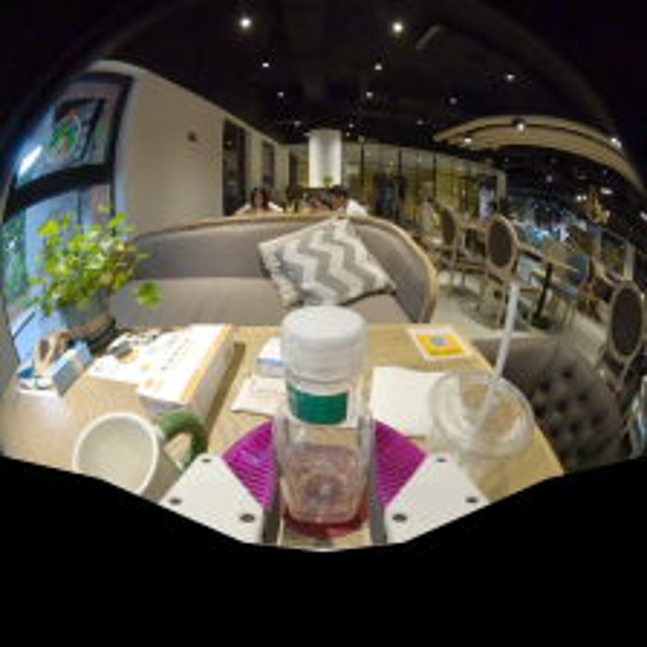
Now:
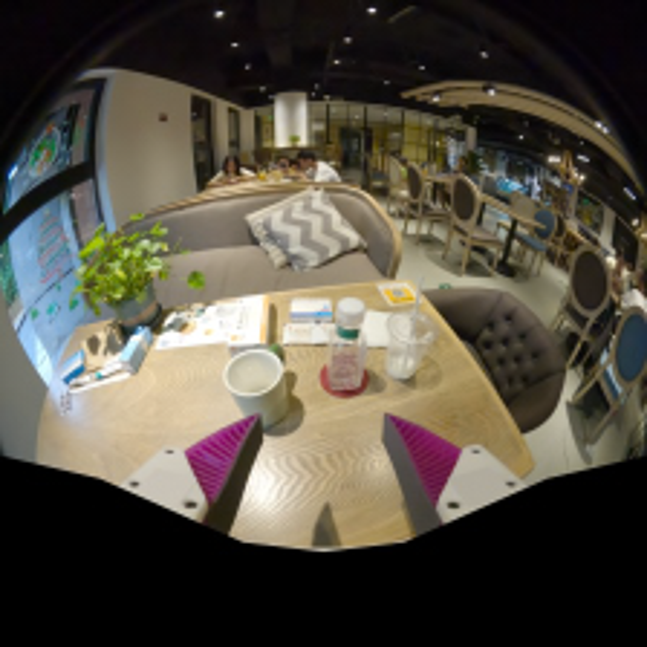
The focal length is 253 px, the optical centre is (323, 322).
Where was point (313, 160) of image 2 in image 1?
[344, 198]
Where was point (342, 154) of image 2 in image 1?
[375, 202]
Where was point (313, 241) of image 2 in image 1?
[331, 276]
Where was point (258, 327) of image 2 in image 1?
[189, 374]
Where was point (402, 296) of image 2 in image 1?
[445, 346]
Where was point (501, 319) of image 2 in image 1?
[558, 377]
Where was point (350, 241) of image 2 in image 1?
[376, 280]
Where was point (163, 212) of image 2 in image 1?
[172, 230]
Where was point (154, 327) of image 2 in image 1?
[98, 347]
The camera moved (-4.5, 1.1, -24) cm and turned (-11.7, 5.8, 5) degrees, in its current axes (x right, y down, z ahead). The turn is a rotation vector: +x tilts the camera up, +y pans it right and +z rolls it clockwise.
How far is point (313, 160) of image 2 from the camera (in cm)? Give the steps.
Match in image 1: (344, 198)
Lens distortion: too large to triangulate
Depth ≈ 227.3 cm
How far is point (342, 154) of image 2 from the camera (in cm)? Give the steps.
Match in image 1: (375, 202)
Lens distortion: too large to triangulate
Depth ≈ 497.4 cm
